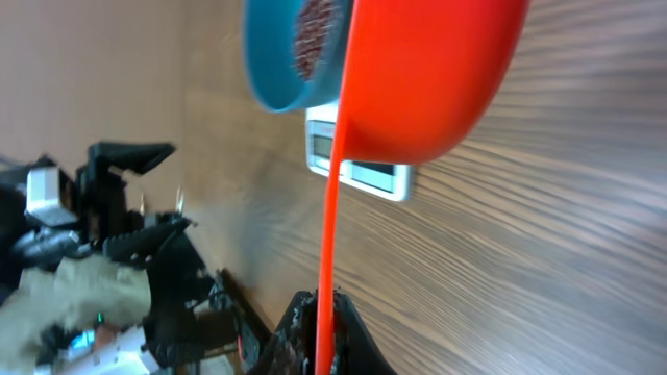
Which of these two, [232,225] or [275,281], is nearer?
[275,281]

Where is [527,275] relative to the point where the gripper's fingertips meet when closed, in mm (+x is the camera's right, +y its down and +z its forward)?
(132, 25, 130)

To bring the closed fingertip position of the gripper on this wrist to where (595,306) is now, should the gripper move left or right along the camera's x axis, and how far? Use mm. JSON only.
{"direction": "right", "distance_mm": 154}

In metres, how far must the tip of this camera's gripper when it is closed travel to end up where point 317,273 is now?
0.351

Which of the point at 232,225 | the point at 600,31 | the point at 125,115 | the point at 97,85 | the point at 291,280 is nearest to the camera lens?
the point at 600,31

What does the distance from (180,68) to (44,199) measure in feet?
2.490

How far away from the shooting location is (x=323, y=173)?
39.1cm

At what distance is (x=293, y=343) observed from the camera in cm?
6.4

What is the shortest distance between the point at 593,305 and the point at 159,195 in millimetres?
1095

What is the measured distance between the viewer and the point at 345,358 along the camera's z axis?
0.060 metres

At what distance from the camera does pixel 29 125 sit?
0.786m

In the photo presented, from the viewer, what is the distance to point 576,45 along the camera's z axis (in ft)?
0.648

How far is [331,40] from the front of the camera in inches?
8.75

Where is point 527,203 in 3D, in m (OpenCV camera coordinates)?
(0.131, 0.012, 0.224)

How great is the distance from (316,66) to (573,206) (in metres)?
0.237

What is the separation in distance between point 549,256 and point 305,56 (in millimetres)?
268

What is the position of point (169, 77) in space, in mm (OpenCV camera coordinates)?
(-448, -302, 935)

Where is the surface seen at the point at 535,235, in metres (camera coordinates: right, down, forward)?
(0.134, 0.033, 0.220)

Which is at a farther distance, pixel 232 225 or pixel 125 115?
pixel 125 115

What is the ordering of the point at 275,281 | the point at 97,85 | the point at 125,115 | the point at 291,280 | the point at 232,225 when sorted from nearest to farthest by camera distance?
1. the point at 291,280
2. the point at 275,281
3. the point at 232,225
4. the point at 97,85
5. the point at 125,115

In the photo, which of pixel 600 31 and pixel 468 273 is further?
pixel 468 273

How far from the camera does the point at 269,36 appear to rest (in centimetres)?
34.6

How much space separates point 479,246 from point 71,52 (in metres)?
0.966

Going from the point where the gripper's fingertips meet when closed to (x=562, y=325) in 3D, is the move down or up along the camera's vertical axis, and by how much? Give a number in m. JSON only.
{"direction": "down", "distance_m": 0.052}

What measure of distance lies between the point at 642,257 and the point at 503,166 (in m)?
0.090

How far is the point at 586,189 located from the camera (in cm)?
19.6

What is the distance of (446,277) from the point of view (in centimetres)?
27.7
